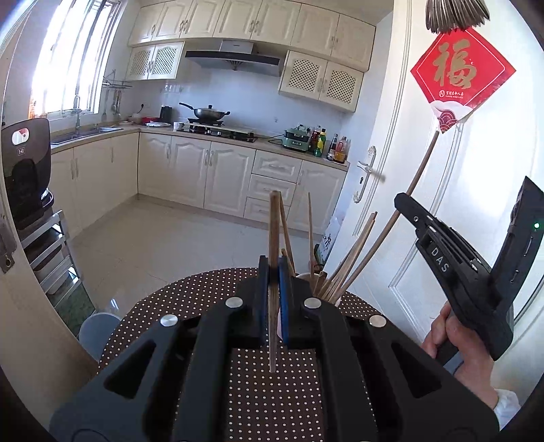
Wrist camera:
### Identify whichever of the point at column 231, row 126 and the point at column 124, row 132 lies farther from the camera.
The point at column 231, row 126

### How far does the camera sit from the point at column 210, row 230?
1.78 m

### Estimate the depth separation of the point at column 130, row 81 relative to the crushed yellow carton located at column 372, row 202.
I can't tell, because I don't see any crushed yellow carton.

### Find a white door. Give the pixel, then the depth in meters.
column 442, row 153, 0.41 m

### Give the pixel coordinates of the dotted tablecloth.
column 272, row 384

